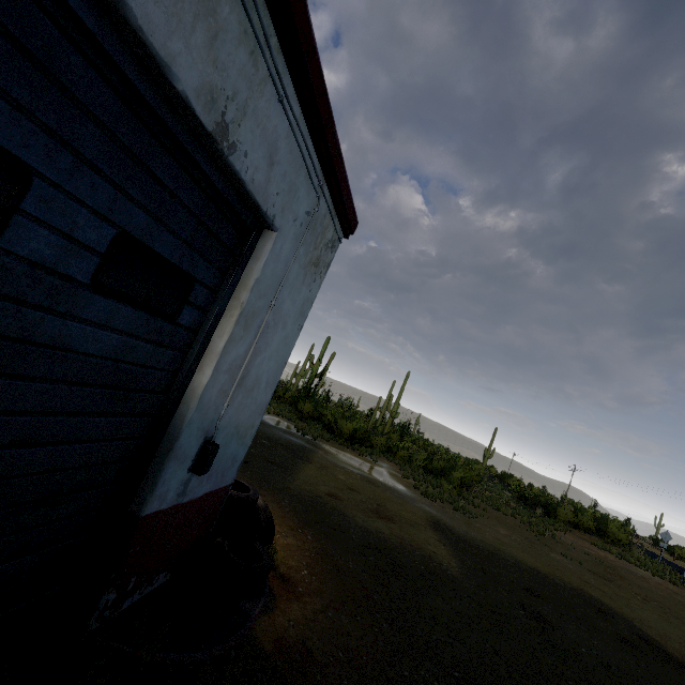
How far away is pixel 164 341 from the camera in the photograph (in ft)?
7.59

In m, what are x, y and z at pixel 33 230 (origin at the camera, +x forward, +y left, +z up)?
(1.41, 1.27, 0.46)

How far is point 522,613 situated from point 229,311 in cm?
803

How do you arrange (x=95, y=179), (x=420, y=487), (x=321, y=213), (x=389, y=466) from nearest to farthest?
(x=95, y=179) < (x=321, y=213) < (x=420, y=487) < (x=389, y=466)

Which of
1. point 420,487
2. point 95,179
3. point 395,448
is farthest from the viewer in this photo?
point 395,448

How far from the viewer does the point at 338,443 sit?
20.9 m

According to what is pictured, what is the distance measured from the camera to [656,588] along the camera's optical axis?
16.2 metres

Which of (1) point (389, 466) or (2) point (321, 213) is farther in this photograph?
(1) point (389, 466)

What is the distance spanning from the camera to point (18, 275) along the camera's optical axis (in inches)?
55.8

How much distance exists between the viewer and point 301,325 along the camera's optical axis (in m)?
4.02

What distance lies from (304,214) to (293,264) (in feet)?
1.54

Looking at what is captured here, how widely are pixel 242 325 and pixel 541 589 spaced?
10.6 m

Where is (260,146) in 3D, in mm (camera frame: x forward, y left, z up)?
(2250, 538, 1290)

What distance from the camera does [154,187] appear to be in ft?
6.05

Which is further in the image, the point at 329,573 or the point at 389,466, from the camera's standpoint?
the point at 389,466

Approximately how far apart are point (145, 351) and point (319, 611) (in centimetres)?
358

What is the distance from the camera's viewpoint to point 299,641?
3.30 m

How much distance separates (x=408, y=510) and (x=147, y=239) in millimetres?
11311

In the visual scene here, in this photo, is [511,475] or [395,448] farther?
[511,475]

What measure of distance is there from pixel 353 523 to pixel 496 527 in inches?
428

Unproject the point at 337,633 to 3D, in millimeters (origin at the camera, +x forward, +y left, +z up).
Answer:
(3678, 52, -3120)

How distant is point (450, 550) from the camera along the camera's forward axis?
8406mm

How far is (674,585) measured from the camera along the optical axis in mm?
18734
